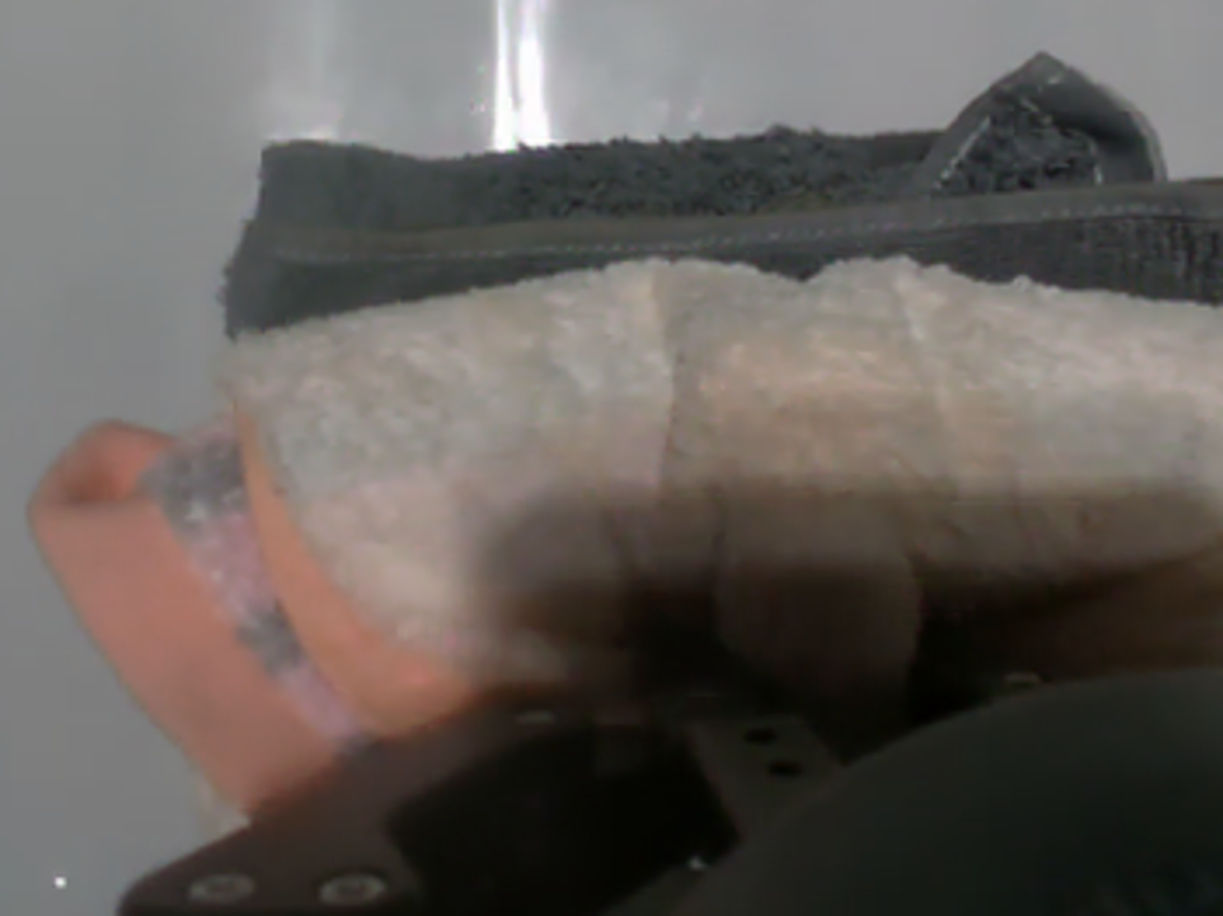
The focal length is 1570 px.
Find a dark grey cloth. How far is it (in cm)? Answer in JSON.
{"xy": [1026, 193], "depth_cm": 28.7}
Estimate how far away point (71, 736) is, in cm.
32.9
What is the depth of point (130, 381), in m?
0.332
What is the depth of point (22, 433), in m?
0.331
